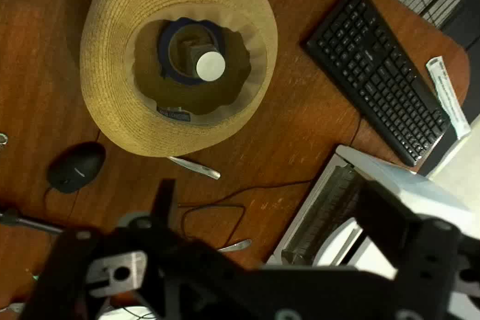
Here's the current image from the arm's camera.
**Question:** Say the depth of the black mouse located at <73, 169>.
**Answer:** The depth is 0.561 m.

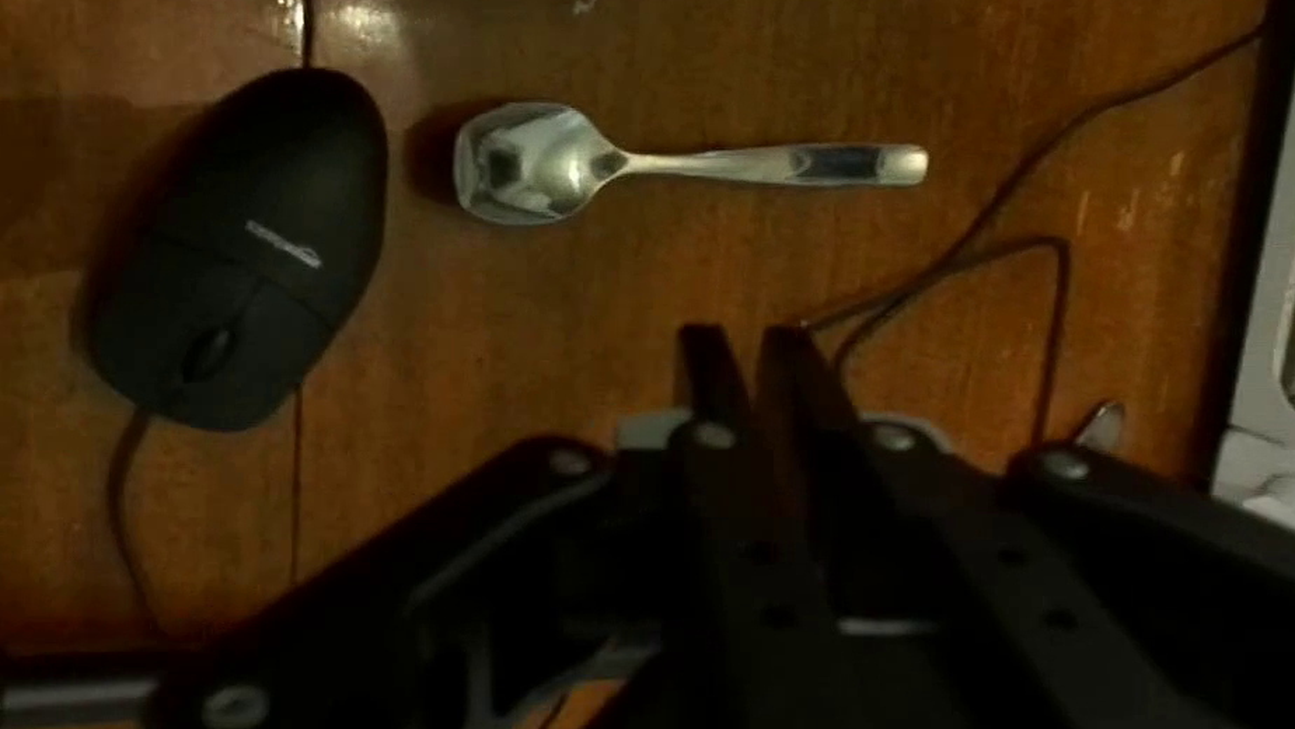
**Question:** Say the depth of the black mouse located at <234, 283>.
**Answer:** The depth is 0.271 m.

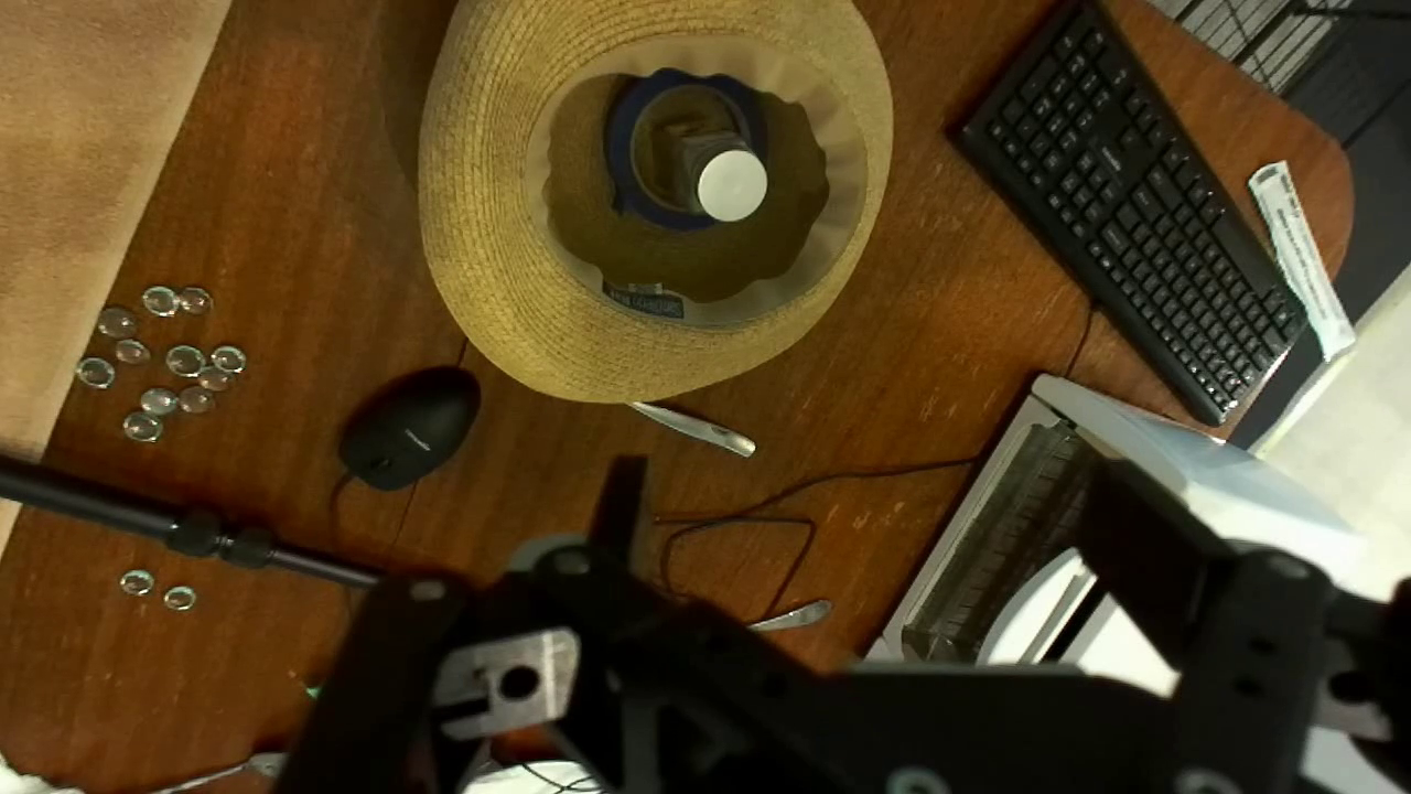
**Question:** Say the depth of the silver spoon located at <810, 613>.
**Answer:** The depth is 0.790 m.

